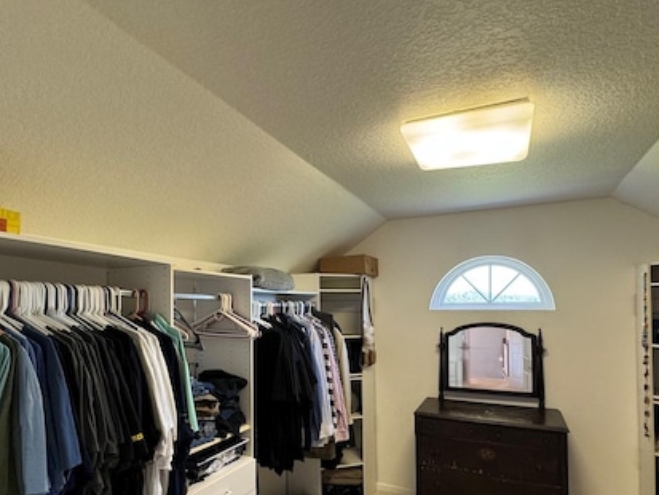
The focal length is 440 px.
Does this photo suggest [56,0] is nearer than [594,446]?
Yes

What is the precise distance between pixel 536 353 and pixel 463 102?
86.0 inches

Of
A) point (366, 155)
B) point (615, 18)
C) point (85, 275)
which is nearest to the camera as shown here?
point (615, 18)

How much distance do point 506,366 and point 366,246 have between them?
4.67ft

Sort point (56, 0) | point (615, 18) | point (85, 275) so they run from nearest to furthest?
1. point (56, 0)
2. point (615, 18)
3. point (85, 275)

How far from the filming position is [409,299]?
356 cm

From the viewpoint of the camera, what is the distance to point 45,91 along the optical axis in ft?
4.22

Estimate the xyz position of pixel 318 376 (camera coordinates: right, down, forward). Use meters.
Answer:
(-0.08, 0.83, 2.71)

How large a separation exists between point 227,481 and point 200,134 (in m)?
1.51

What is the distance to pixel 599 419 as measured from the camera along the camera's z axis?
9.81 feet

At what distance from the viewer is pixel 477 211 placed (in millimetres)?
3454

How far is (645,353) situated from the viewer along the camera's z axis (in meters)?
2.74

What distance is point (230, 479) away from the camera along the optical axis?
188 centimetres

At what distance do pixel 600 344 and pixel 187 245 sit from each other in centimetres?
280

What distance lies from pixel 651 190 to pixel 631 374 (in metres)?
1.20

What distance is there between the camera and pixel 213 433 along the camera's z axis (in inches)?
75.0

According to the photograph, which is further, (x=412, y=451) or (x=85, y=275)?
(x=412, y=451)

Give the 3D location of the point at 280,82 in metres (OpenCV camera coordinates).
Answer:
(-0.17, -0.54, 1.54)

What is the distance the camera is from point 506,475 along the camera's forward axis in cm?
267

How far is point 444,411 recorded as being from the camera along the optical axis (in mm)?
3005

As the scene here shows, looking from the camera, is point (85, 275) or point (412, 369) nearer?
point (85, 275)

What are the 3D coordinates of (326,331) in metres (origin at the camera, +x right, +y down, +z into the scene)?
(-0.03, 0.60, 3.00)

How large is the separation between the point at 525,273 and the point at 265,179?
2167mm
